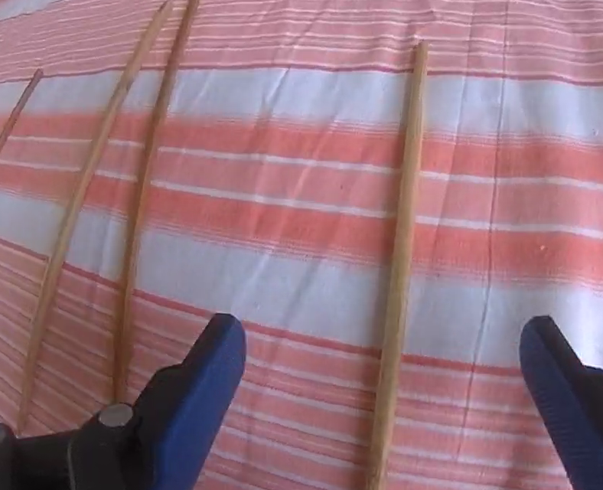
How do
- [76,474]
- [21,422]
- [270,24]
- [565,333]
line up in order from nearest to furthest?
[76,474]
[565,333]
[21,422]
[270,24]

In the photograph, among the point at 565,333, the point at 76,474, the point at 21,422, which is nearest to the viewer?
the point at 76,474

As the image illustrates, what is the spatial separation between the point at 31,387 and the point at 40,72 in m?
0.209

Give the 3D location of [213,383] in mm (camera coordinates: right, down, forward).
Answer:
(-20, 30, 100)

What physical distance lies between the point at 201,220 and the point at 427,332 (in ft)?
0.310

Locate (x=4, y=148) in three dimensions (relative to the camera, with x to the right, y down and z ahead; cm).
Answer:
(-19.4, -5.4, 25.4)

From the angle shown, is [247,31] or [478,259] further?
[247,31]

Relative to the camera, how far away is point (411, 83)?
0.173 metres

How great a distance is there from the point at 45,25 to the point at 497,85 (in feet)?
1.080

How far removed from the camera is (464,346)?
0.438 feet

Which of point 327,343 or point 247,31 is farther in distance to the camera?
point 247,31

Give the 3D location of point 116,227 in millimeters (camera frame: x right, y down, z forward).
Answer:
(-80, -6, 193)

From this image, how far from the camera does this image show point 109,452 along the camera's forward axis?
0.072 m

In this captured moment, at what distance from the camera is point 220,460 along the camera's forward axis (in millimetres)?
144

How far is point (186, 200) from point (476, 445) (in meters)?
0.139

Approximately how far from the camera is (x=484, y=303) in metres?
0.136

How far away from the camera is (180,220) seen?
184 millimetres

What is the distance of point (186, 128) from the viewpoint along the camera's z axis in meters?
0.202

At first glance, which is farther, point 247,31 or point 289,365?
point 247,31

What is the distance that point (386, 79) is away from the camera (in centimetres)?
17.7

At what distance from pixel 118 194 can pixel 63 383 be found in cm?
8.7

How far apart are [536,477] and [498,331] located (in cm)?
4.7

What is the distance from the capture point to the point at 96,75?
24.4 cm
